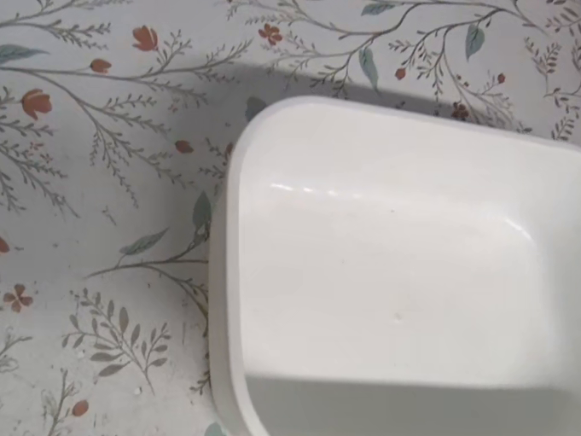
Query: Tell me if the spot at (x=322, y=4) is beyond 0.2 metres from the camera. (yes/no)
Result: Yes.
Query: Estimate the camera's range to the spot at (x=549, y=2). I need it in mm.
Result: About 493 millimetres.
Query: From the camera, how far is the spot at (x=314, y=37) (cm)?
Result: About 38 centimetres.
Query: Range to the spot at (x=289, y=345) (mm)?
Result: About 299 millimetres.
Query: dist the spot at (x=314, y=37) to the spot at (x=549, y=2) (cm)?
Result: About 22 centimetres.
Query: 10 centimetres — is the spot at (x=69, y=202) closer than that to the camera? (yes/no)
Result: No.
